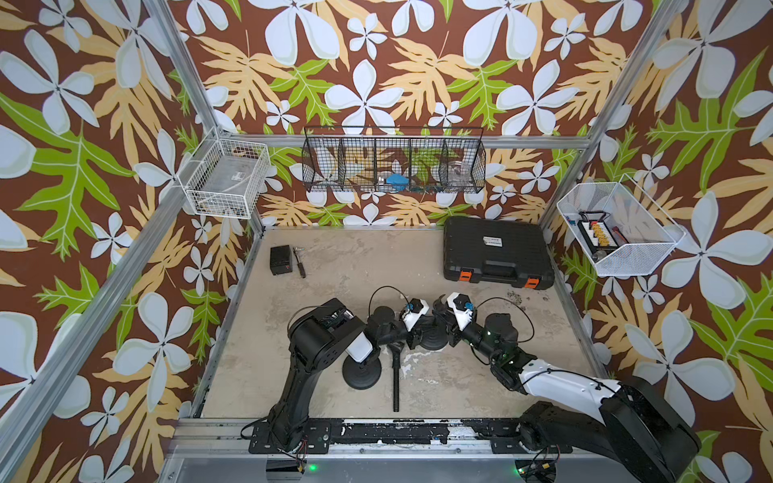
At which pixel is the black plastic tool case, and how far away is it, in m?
(492, 248), 1.076 m
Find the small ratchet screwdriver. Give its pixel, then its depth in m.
(296, 250), 1.135 m
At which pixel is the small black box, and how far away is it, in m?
(280, 260), 1.077 m
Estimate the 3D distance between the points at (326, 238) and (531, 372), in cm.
86.6
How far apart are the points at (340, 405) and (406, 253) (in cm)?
57.9
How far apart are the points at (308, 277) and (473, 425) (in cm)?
70.5
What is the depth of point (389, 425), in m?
0.788
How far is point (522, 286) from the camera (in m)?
1.035
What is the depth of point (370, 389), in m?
0.837
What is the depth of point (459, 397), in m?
0.828
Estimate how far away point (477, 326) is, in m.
0.737
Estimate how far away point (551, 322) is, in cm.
97.0
